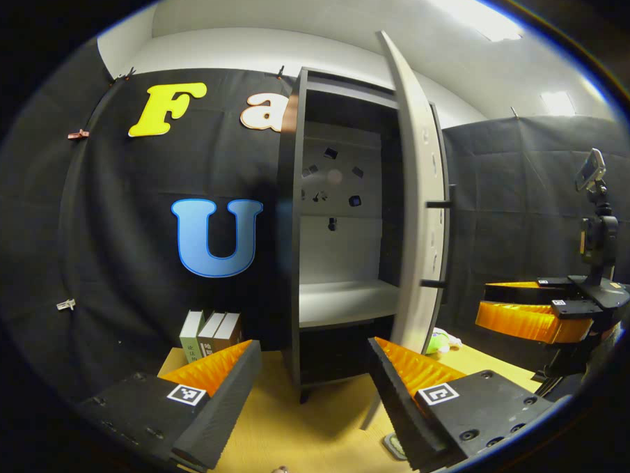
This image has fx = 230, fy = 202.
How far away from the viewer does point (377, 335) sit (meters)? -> I'd estimate 0.649 m.
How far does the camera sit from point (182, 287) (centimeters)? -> 69.8 cm, roughly.
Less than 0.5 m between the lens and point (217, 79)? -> No
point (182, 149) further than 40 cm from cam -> Yes
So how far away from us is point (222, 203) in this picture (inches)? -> It's roughly 29.8 in from the lens.
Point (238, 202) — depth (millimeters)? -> I'd say 785 mm.
